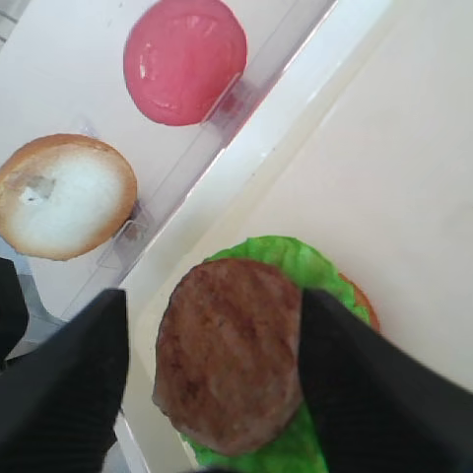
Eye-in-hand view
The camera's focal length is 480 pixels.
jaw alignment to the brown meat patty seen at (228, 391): 0.01 meters to the right, 0.08 meters down
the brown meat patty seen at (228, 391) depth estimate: 0.22 meters
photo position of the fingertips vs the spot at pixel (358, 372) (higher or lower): higher
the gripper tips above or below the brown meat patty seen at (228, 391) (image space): above
